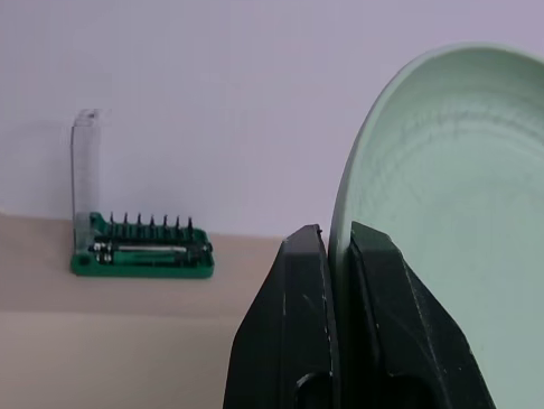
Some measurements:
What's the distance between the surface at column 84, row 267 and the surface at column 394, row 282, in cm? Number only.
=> 45.7
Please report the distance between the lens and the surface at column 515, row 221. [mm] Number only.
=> 150
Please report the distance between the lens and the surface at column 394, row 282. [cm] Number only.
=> 7.1
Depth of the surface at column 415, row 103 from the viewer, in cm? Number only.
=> 13.7
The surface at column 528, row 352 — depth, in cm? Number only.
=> 13.3
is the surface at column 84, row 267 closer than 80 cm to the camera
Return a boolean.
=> True
